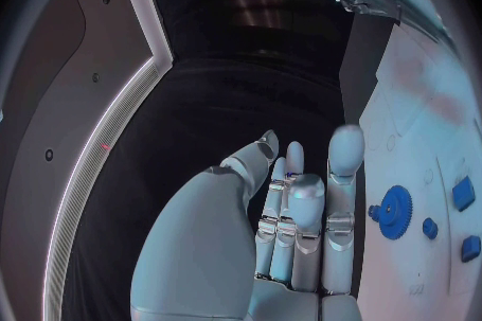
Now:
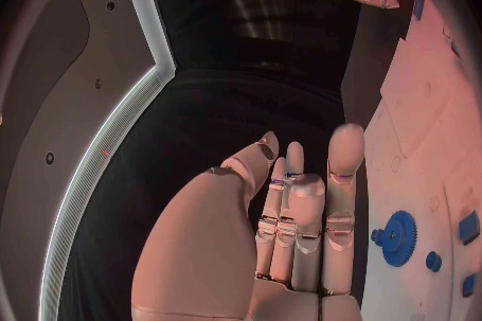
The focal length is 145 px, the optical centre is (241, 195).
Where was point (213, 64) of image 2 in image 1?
[211, 53]
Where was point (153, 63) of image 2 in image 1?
[150, 54]
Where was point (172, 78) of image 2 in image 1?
[169, 69]
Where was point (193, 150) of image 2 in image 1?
[192, 139]
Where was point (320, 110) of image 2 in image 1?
[318, 98]
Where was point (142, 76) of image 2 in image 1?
[139, 68]
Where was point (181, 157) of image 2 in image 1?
[180, 146]
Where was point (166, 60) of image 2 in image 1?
[163, 51]
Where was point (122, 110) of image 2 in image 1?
[120, 103]
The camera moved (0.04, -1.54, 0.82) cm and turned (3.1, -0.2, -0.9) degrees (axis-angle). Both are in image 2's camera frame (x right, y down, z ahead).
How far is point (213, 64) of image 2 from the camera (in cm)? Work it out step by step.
In image 1: (211, 53)
Lens distortion: too large to triangulate
Estimated depth: about 113.7 cm
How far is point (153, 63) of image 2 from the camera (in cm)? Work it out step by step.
In image 1: (150, 54)
Lens distortion: too large to triangulate
Estimated depth: about 101.8 cm
